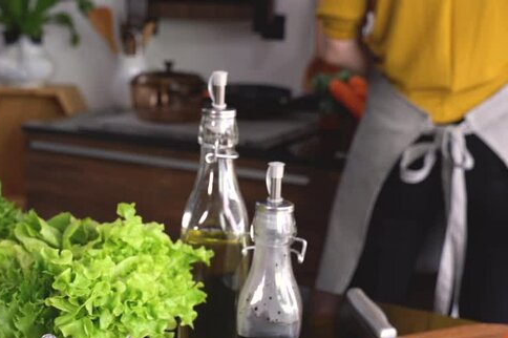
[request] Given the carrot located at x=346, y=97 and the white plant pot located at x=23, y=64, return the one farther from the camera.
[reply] The white plant pot, by depth.
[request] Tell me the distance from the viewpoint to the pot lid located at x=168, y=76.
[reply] It's roughly 381.5 centimetres from the lens.
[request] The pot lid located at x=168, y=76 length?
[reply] I'd guess 19.8 centimetres.
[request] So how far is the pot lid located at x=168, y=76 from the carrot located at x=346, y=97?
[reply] The distance is about 60.4 centimetres.
